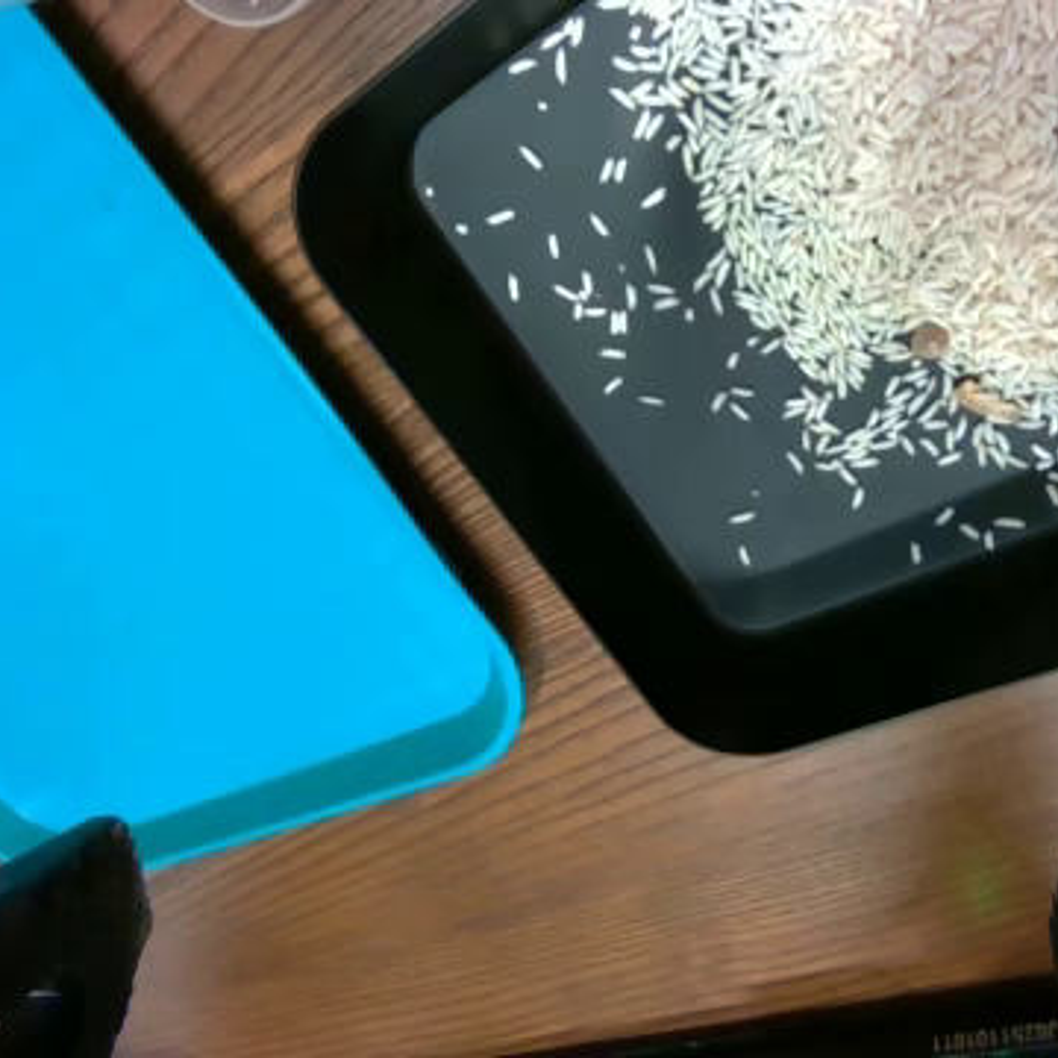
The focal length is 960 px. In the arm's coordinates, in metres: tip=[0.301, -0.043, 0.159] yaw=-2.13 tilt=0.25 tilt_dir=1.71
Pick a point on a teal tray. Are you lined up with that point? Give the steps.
Teal tray: pixel (163, 636)
Spot straight below the gripper: (730, 299)
Gap right in the image: about -0.191 m
Gap up in the image: about -0.140 m
Image right, in the arm's axes = (cos(yaw), sin(yaw)) = (cos(-2.13), sin(-2.13)) = (-0.531, -0.848)
Image up, in the arm's axes = (-sin(yaw), cos(yaw)) = (0.848, -0.531)
Move = gap right * image right + gap up * image up = -0.191 * (-0.531, -0.848) + (-0.140) * (0.848, -0.531) = (-0.017, 0.236) m
Goal = tip + move = (0.301, -0.043) + (-0.017, 0.236) = (0.284, 0.193) m
Length of the move = sqrt((-0.017)^2 + 0.236^2) = 0.237 m
Lined up (within 0.02 m)? 0.237 >= 0.02, so no
